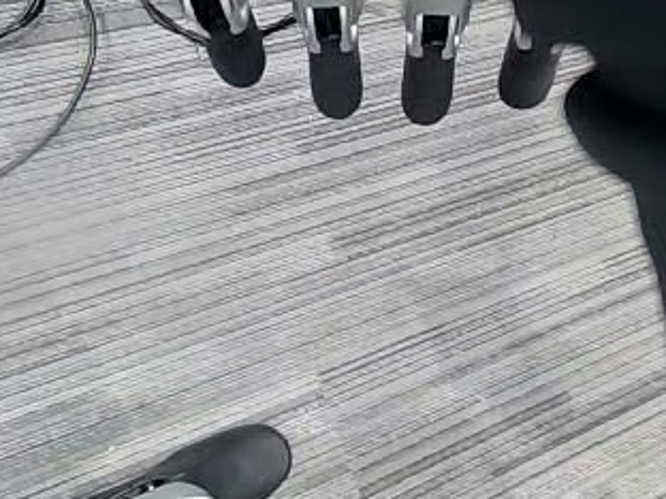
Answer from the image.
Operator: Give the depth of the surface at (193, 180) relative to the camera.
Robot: Around 642 millimetres
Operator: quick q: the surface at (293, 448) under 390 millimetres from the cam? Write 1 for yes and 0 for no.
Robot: 0
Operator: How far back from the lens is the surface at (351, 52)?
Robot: Around 179 millimetres
